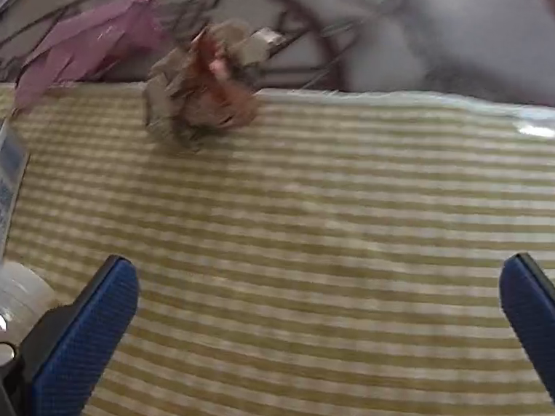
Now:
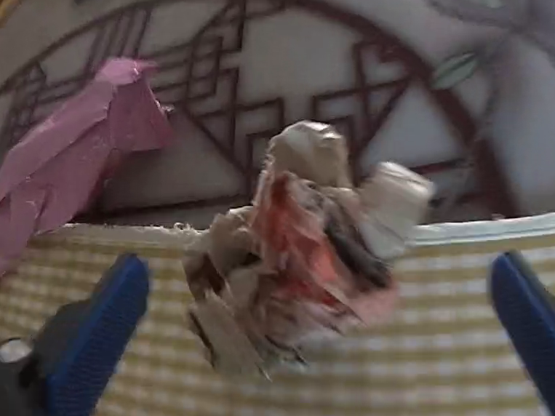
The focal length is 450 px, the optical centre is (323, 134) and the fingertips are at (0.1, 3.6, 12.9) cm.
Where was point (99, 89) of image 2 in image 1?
[121, 2]
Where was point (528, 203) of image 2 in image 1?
[355, 90]
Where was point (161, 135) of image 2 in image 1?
[154, 40]
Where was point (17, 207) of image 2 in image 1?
[50, 60]
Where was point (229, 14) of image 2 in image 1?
out of view
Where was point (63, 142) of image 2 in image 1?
[92, 23]
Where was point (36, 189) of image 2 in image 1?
[66, 50]
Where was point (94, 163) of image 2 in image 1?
[107, 42]
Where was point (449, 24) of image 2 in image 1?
[344, 7]
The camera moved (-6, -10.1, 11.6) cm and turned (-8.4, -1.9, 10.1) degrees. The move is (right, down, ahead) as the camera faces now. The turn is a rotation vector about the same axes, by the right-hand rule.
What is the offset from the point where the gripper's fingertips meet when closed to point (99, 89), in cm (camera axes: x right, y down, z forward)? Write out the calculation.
Match in image 1: (121, 2)
Lens distortion: too large to triangulate
Estimated depth ≈ 18.8 cm
Right of the camera ≈ -10.3 cm
Down from the camera ≈ -2.0 cm
From the fingertips = (right, down, depth) - fingertips = (-10.3, -2.0, 18.8) - (0.1, 3.6, 12.9) = (-10.4, -5.6, 5.9) cm
If I closed now, would that point be between the fingertips? no
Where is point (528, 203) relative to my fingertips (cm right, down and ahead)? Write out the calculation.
Match in image 1: (355, 90)
Lens distortion: large, but it mostly cancels out here
Without the rotation = (355, 90) rotated by (8.4, 1.9, -10.1) degrees = (357, 16)
Shift in y = 16 - 203 = -187 px
Pixels from centre = 16 - 134 = -118 px
Depth = (focal length × move down - pixels from centre × move ahead) / shift = (450 × (-10.1) - (-118) × 11.6) / (-187) = (-4545 - (-1368.8)) / (-187) = -3176.2 / (-187) = 17.0 cm
Right of the camera ≈ 8.5 cm
Down from the camera ≈ 2.8 cm
From the fingertips = (right, down, depth) - fingertips = (8.5, 2.8, 17.0) - (0.1, 3.6, 12.9) = (8.4, -0.8, 4.1) cm
If I closed now, would that point be between the fingertips? no
